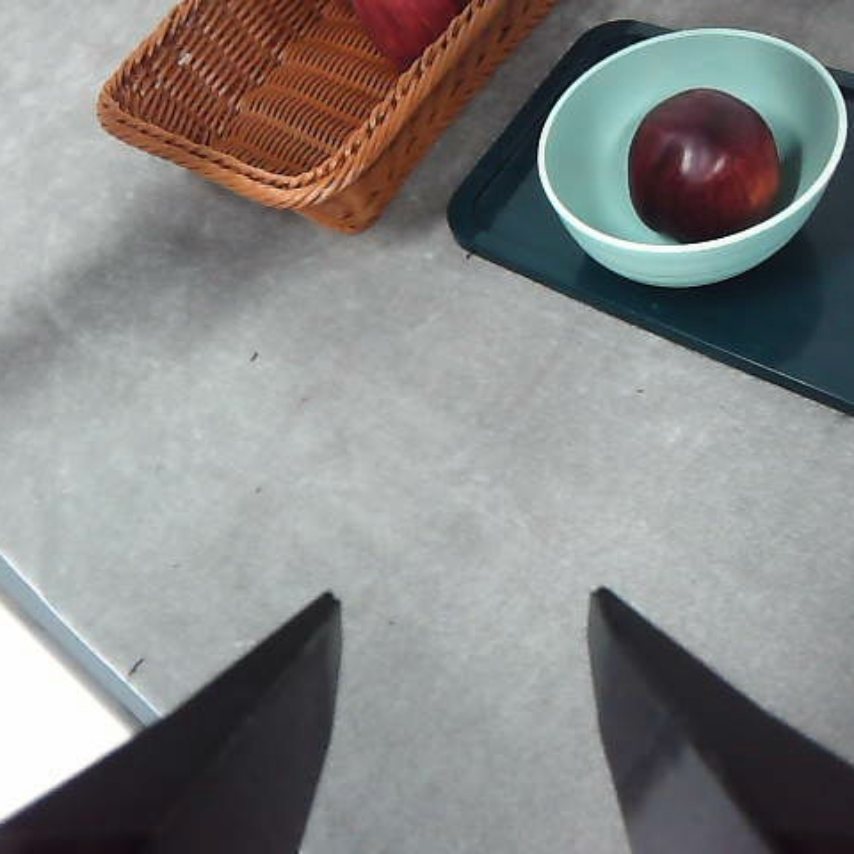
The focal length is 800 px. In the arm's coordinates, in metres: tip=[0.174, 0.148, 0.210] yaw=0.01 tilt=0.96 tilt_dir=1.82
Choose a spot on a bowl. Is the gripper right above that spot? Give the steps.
Bowl: at (760, 70)
Where the gripper would land: (633, 785)
Offset right in the image ~ 0.090 m
Offset up in the image ~ 0.271 m
Image right, in the arm's axes = (cos(yaw), sin(yaw)) = (cos(0.01), sin(0.01)) = (1.000, 0.010)
Image up, in the arm's axes = (-sin(yaw), cos(yaw)) = (-0.010, 1.000)
Move = offset right * image right + offset up * image up = 0.090 * (1.000, 0.010) + 0.271 * (-0.010, 1.000) = (0.087, 0.272) m
Goal = tip + move = (0.174, 0.148) + (0.087, 0.272) = (0.261, 0.420) m
Distance to move = sqrt(0.087**2 + 0.272**2) = 0.286 m
Lined up (within 0.02 m)? 0.286 >= 0.02, so no
